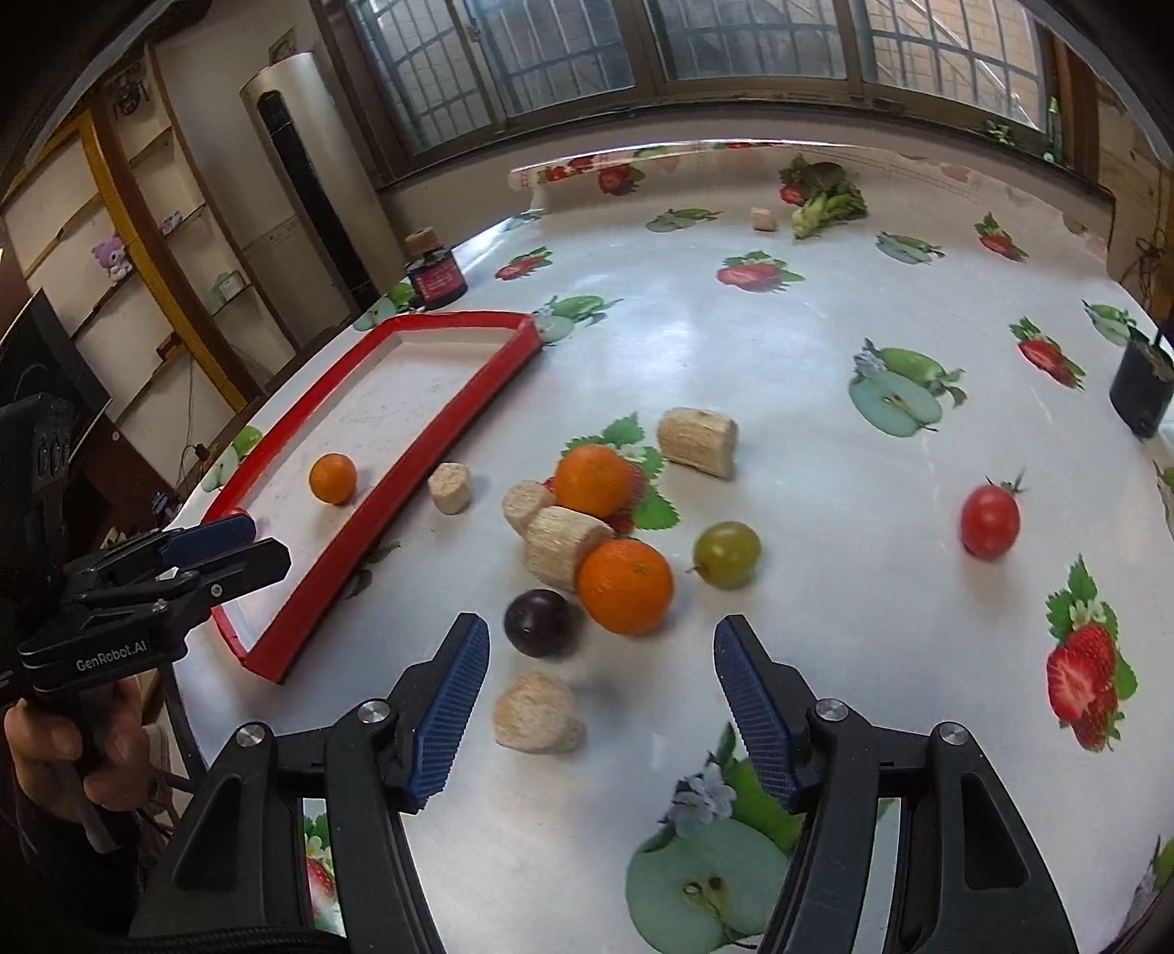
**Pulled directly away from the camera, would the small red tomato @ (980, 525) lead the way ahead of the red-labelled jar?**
no

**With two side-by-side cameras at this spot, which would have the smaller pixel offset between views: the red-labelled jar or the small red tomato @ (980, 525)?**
the red-labelled jar

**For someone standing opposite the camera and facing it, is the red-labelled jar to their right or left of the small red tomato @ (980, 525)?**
right

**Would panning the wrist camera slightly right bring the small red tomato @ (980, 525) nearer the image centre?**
yes

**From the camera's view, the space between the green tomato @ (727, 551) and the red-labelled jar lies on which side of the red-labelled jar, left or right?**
right

